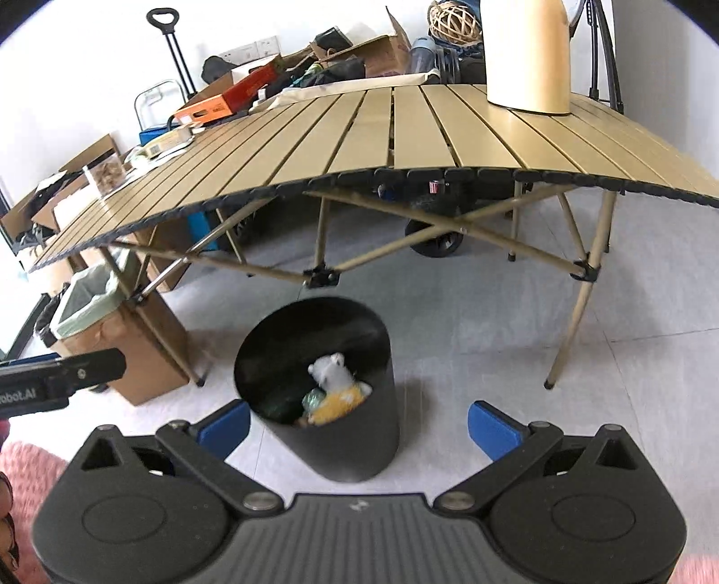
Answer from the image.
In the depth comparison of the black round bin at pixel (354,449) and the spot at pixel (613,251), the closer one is the black round bin at pixel (354,449).
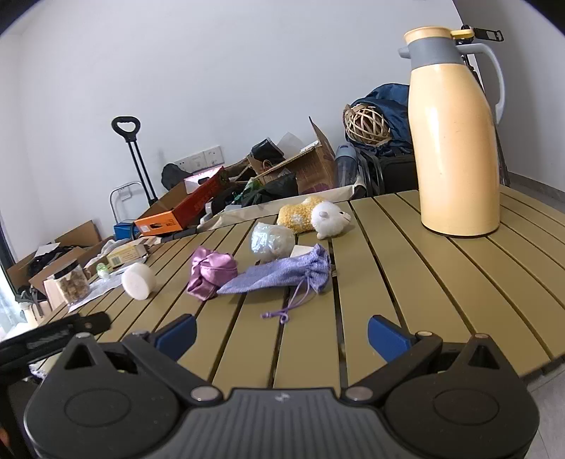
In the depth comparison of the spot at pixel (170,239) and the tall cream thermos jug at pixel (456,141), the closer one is the tall cream thermos jug at pixel (456,141).
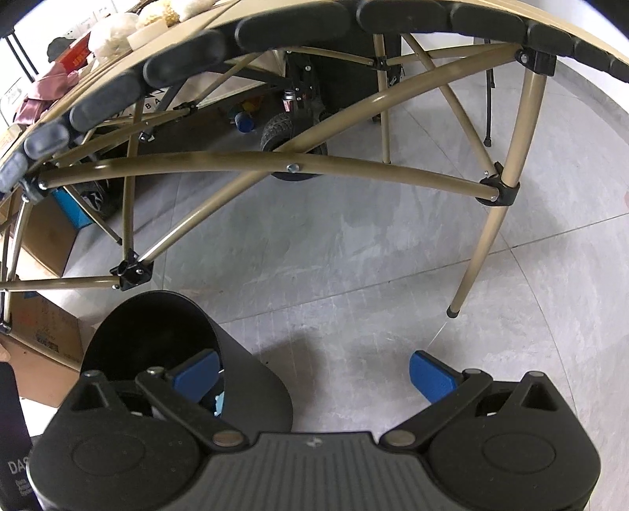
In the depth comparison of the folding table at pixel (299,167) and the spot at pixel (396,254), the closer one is the folding table at pixel (299,167).
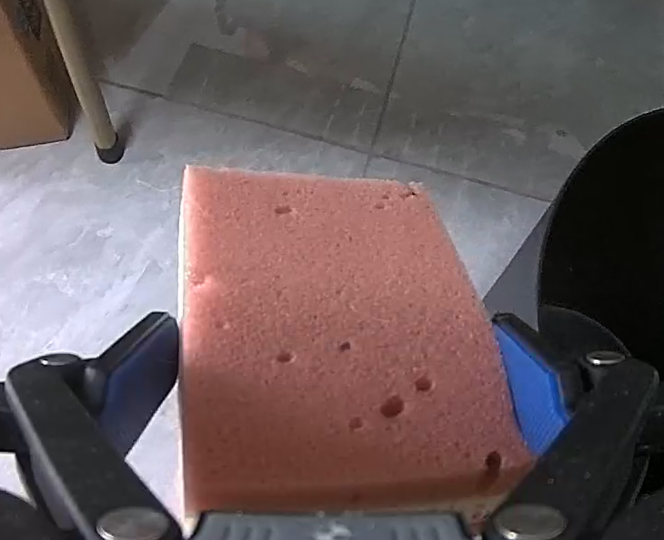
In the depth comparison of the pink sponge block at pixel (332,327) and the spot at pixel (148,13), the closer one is the pink sponge block at pixel (332,327).
